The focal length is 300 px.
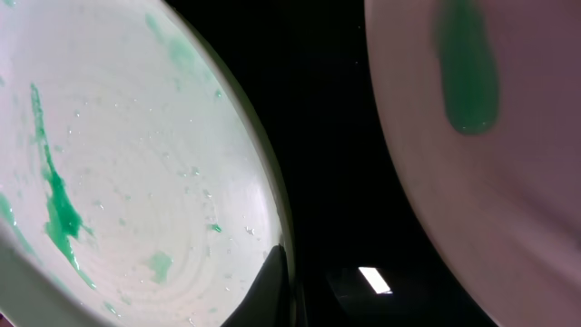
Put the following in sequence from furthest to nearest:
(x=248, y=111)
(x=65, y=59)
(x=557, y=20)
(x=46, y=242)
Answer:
(x=46, y=242), (x=65, y=59), (x=248, y=111), (x=557, y=20)

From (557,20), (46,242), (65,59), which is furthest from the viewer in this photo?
(46,242)

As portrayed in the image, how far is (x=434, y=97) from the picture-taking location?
0.228 feet

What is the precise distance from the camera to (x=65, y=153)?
0.123 metres

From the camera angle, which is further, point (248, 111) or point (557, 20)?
point (248, 111)

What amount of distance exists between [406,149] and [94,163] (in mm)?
116

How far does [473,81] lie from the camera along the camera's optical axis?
0.065 meters

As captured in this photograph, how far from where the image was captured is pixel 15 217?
0.151 m

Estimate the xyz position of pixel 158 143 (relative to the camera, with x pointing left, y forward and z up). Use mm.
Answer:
(45, 101, 6)

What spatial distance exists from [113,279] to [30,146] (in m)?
0.071

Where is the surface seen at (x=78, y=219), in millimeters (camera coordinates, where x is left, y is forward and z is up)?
(96, 134, -26)

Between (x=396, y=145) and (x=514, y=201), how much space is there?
1.19 inches

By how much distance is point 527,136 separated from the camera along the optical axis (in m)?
0.065

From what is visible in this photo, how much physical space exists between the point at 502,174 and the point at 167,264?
0.117 metres

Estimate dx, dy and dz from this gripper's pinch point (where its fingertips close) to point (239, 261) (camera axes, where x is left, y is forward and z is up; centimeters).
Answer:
(1.7, 0.8, 0.0)

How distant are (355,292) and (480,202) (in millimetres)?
47

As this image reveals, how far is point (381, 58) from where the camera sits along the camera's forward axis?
2.79 inches

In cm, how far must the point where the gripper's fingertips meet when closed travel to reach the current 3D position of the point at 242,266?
1.8

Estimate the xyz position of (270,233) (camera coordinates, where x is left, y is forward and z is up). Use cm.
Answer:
(0.6, 9.2, -2.2)

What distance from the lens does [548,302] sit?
7.4cm

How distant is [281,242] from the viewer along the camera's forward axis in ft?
0.300

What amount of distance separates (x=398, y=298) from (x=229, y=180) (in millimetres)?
64

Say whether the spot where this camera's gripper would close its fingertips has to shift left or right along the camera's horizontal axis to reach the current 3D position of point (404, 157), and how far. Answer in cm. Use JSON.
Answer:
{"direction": "right", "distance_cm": 3.0}

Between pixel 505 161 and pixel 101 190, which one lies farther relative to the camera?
pixel 101 190

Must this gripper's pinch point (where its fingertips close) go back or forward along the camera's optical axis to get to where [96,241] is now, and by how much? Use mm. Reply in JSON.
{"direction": "forward", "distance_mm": 38}

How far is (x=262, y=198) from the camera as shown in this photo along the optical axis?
0.293 ft
